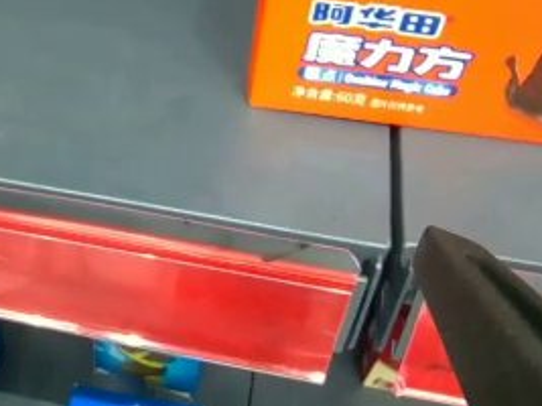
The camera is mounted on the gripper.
Q1. Range to the orange box at column 528, row 23?
1: 383 millimeters 2: 1026 millimeters 3: 234 millimeters 4: 627 millimeters
A1. 3

Q2. Using depth, how far is the orange box at column 528, row 23 from pixel column 275, row 335?
1: 126 millimeters 2: 28 millimeters 3: 270 millimeters 4: 59 millimeters
A2. 1

Q3. Distance of pixel column 327, row 74 relative to pixel column 382, row 335?
1: 357 millimeters 2: 147 millimeters 3: 94 millimeters 4: 229 millimeters
A3. 3

Q4. Pick the nearer of pixel column 240, row 128 and pixel column 228, row 271.
1: pixel column 240, row 128 2: pixel column 228, row 271
A4. 2

Q5. How long would a straight line from pixel column 234, row 216 to pixel column 228, row 271 be in mm?
A5. 19 millimeters

Q6. From where this photo was taken, how far away is pixel column 530, row 187?
1: 561 millimeters 2: 257 millimeters
A6. 2

